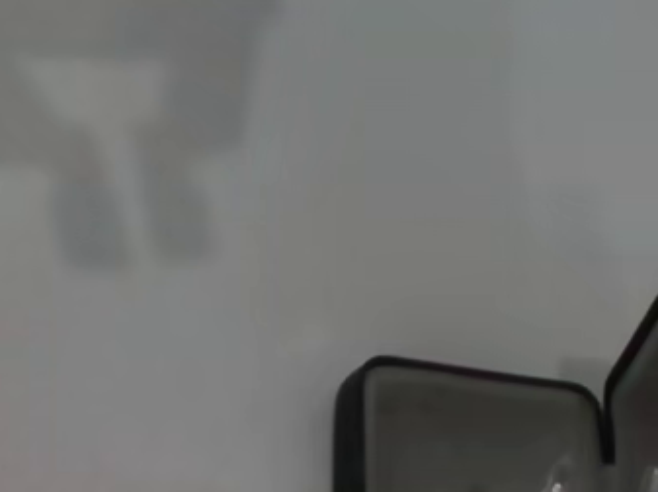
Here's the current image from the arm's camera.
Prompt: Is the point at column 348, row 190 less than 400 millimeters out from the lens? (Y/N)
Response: Y

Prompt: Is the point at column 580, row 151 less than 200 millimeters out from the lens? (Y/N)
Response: N

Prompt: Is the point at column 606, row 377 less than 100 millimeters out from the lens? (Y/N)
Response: N

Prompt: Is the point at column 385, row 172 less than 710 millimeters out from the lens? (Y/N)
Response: Y

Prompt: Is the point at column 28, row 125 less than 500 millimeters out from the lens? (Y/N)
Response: Y

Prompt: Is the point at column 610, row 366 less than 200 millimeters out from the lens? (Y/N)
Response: N

